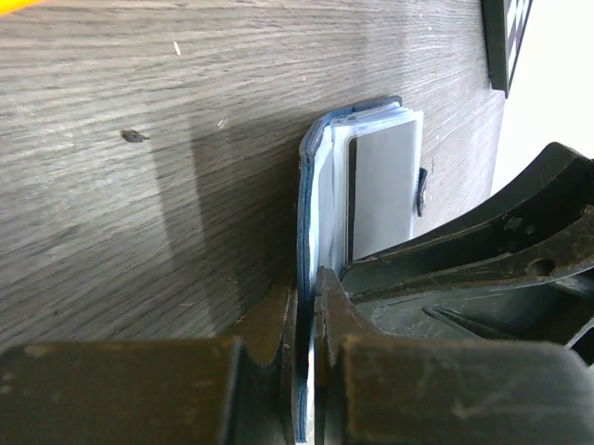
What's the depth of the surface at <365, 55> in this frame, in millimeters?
194
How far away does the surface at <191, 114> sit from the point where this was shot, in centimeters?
11.4
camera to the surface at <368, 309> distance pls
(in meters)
0.163
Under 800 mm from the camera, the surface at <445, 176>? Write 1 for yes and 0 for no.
1
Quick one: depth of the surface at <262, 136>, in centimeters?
14.1
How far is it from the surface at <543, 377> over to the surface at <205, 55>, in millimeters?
112
